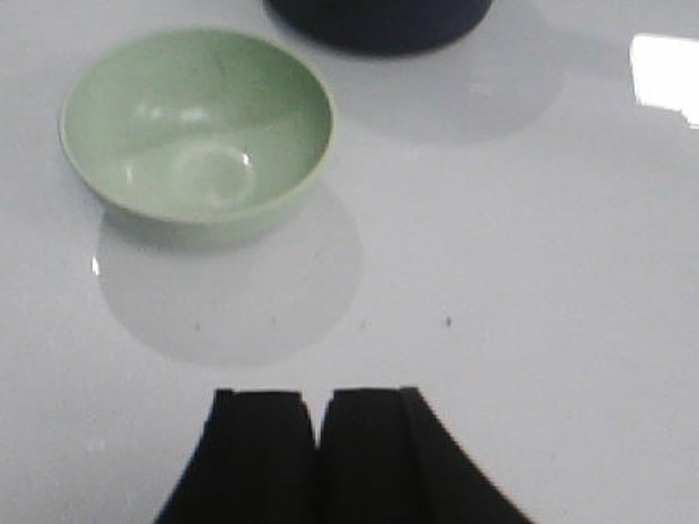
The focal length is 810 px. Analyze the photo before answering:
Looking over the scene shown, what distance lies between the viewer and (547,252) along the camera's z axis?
1.461ft

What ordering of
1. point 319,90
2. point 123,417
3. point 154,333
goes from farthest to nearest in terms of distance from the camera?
point 319,90 → point 154,333 → point 123,417

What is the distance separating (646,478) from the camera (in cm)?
38.1

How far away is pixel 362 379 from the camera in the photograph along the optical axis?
0.391 meters

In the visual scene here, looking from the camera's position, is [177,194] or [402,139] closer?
[177,194]

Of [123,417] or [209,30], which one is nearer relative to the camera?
[123,417]

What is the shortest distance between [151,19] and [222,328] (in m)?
0.230

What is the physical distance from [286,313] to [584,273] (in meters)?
0.160

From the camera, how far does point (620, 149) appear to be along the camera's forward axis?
494 mm

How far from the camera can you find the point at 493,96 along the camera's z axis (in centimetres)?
50.8

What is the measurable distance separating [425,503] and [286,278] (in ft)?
1.093

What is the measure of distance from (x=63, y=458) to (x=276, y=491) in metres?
0.295

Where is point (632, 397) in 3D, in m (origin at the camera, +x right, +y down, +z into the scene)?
(0.134, 0.064, 0.402)

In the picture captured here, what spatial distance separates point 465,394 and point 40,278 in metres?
0.216

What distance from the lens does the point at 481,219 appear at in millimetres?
452

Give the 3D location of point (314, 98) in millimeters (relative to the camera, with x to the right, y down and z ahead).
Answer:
(-18, -86, 424)

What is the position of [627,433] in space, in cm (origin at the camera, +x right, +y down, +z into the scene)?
(12.8, 7.9, 39.2)

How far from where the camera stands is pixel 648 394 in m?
0.405

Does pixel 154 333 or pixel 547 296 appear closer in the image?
pixel 154 333

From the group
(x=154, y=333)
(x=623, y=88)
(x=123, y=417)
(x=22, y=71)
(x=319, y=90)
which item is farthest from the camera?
(x=623, y=88)

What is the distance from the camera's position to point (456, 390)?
39.3cm

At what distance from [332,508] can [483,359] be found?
0.320m

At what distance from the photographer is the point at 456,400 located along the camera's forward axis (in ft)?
1.279
